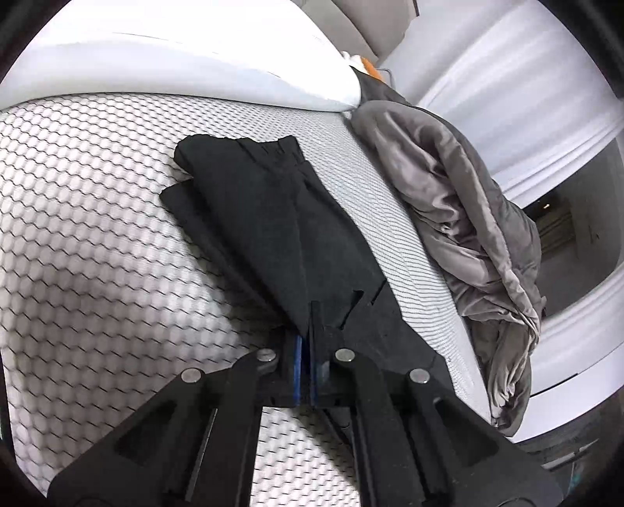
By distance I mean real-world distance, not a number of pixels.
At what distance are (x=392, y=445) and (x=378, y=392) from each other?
0.067 ft

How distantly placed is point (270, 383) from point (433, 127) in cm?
60.8

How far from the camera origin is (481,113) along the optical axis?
148.5 centimetres

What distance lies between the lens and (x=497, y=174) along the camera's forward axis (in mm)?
1517

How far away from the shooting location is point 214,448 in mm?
41

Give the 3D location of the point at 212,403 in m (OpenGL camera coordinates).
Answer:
(-0.031, -0.050, -0.064)

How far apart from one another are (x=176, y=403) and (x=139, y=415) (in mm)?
14

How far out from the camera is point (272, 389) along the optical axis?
0.231ft

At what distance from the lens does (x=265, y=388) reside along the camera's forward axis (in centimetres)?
7.1

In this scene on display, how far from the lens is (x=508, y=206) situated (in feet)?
1.495

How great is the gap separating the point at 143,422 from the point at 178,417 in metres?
0.012

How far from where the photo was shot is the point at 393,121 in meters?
0.507

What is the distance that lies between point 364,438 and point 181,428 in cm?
4.8

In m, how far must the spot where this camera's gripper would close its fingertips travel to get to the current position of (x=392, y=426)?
0.086

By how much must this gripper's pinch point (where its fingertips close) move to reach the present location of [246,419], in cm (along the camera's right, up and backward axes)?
(-1.6, -1.0, 7.9)

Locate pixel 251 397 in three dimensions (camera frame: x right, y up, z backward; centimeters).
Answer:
(-1.6, -4.3, -6.1)

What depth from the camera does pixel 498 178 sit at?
1.522 m

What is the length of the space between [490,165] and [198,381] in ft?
7.671

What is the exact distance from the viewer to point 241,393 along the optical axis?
0.202 feet

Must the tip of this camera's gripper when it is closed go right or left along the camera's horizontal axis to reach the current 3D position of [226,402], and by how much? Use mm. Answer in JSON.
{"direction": "left", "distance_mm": 23}

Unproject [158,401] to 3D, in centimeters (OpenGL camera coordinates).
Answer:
(-4.5, -4.6, -5.3)
